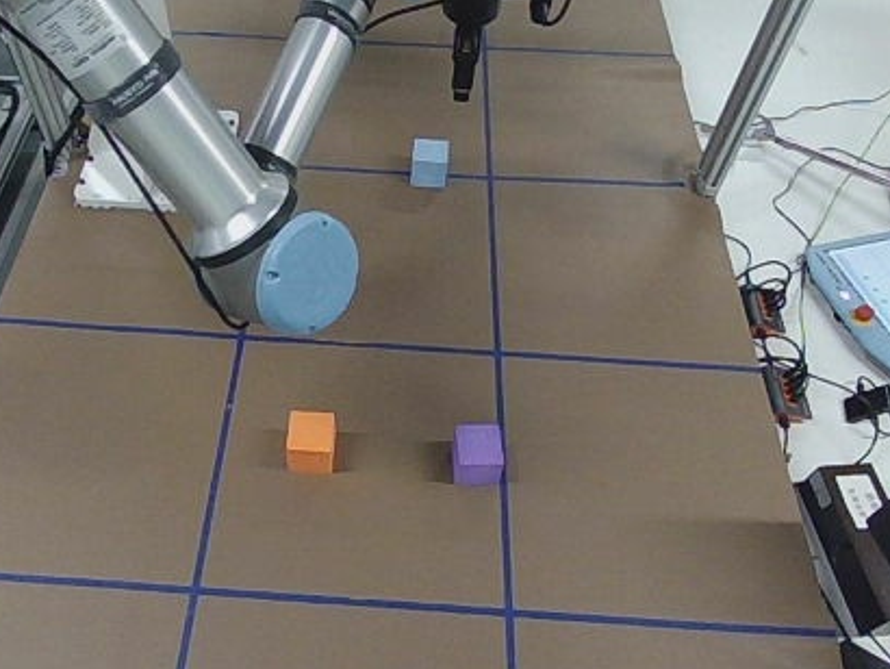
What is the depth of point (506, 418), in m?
1.169
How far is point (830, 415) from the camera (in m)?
1.293
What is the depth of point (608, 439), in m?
1.147
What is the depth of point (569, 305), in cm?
128.9
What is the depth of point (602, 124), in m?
1.553
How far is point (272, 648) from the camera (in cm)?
97.8
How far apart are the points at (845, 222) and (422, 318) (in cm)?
90.0
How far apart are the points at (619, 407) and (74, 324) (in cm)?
84.2
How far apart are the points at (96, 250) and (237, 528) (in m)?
0.571
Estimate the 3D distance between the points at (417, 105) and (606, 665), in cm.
108.0
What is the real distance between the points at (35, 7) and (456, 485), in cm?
76.2
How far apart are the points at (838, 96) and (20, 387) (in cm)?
178.3
